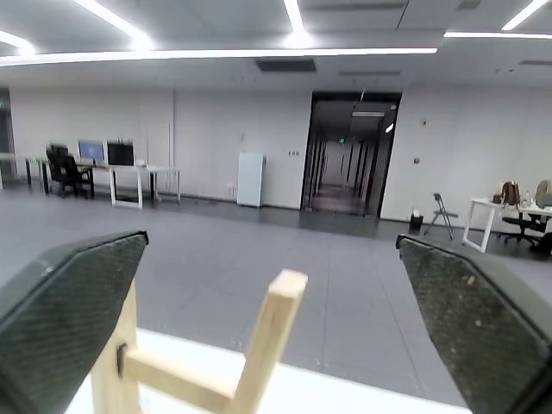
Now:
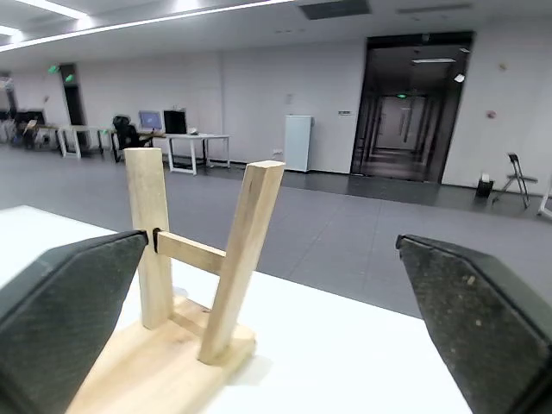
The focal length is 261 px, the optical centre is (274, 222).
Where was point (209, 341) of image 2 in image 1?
out of view
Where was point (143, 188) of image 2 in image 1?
hidden
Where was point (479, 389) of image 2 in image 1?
on the gripper
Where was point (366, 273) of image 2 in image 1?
[326, 313]
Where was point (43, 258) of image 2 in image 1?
on the gripper
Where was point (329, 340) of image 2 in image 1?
out of view
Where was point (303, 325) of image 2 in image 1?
out of view
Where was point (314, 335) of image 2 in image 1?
out of view
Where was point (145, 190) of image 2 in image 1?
hidden
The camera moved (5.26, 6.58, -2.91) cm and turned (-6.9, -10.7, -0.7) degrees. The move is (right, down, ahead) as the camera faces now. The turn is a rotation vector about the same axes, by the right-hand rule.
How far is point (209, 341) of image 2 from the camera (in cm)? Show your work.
Same point in image 1: out of view, so can't triangulate
Depth ≈ 26.9 cm
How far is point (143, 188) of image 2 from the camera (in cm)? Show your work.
Same point in image 1: hidden, so can't triangulate
Depth ≈ 28.5 cm
